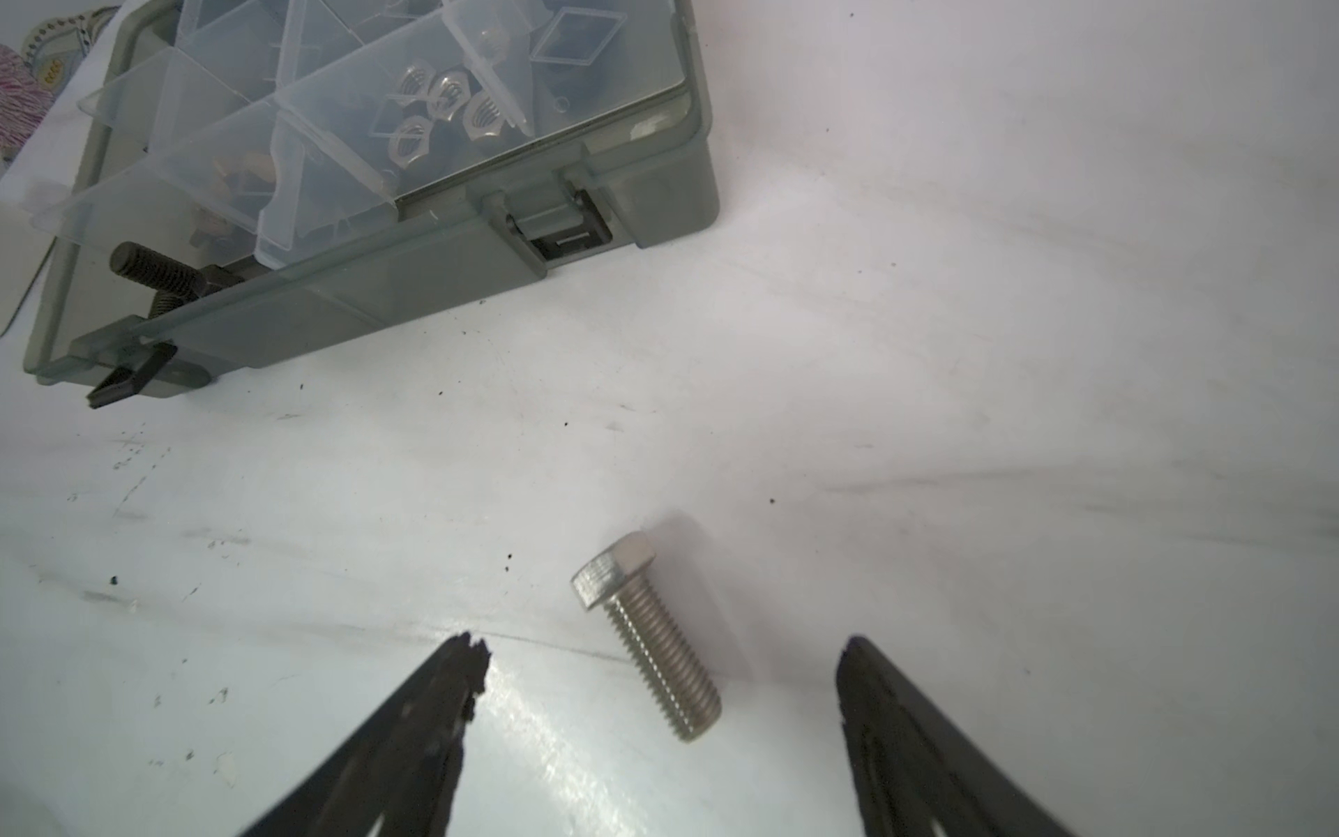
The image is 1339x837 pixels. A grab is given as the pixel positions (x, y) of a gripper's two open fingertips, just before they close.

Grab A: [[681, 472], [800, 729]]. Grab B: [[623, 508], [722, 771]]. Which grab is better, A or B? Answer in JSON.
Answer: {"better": "B", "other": "misses"}

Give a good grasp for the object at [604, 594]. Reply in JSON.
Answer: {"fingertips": [[611, 674], [709, 594]]}

